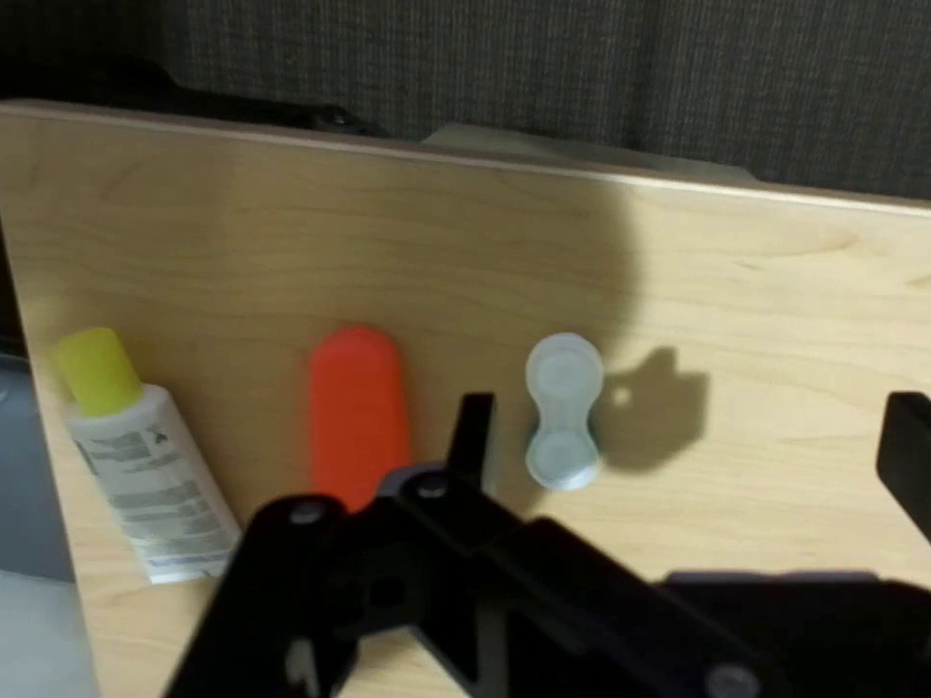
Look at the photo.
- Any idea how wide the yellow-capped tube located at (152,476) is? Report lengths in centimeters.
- About 4.0 centimeters
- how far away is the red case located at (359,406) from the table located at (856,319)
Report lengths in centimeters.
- About 19.8 centimeters
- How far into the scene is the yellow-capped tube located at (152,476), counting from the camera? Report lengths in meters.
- About 0.283 meters
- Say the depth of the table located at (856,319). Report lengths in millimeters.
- About 280 millimeters
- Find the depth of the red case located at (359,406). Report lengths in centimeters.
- About 27.6 centimeters
